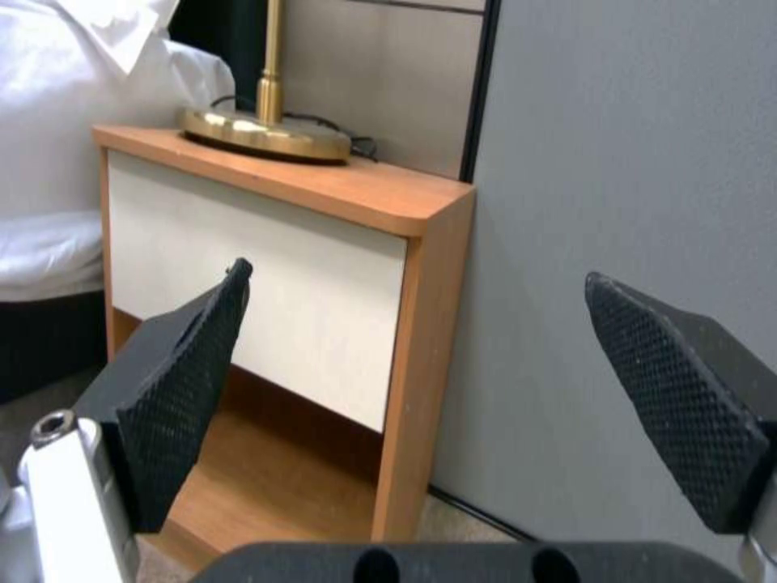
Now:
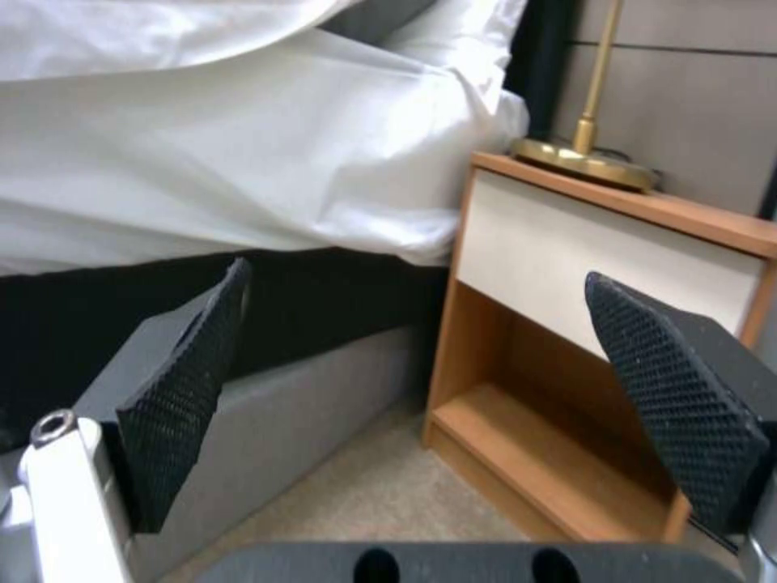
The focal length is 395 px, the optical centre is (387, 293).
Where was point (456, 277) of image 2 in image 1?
[112, 304]
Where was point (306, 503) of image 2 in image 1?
out of view
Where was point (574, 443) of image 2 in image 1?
[320, 459]
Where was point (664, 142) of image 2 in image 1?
[375, 104]
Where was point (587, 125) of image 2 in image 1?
[270, 86]
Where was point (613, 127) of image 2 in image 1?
[323, 89]
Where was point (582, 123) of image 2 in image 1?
[263, 83]
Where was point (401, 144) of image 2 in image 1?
out of view
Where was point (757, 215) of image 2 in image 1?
[459, 178]
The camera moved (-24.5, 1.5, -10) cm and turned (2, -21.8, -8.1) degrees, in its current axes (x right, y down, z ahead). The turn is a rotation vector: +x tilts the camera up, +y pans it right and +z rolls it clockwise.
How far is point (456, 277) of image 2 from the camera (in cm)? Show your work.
Match in image 1: (112, 304)
Lens distortion: small
Corrected for the turn = (112, 304) rotated by (-2, 21.8, 8.1) degrees = (295, 292)
Shift in x = 295 - 456 = -161 px
Pixels from centre = 295 - 387 = -92 px
Depth = (focal length * move right - pixels from centre * move ahead) / shift = (395 * (-24.5) - (-92) * (-10)) / (-161) = (-9677.5 - 920) / (-161) = -10597.5 / (-161) = 65.8 cm
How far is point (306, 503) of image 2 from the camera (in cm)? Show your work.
Match in image 1: out of view, so can't triangulate
Depth by eye: about 61.7 cm
